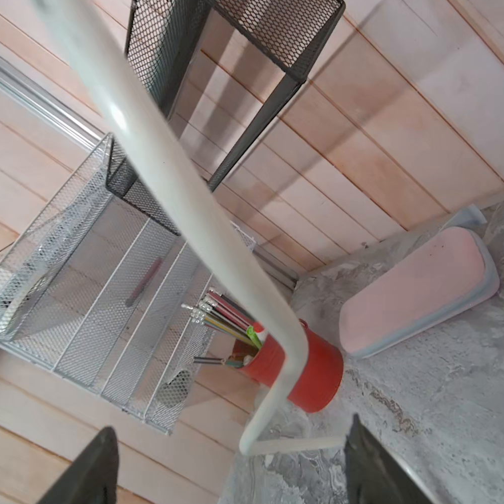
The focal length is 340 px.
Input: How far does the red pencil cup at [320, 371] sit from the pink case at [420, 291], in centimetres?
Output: About 15.2 centimetres, straight-line.
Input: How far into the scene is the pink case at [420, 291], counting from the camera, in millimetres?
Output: The depth is 342 millimetres.
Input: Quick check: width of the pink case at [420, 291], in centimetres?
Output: I'd say 7.4 centimetres.
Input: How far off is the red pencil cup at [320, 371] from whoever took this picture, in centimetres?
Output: It's about 42.0 centimetres away.
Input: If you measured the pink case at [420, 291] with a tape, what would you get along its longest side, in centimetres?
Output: Around 17.5 centimetres, longest side.
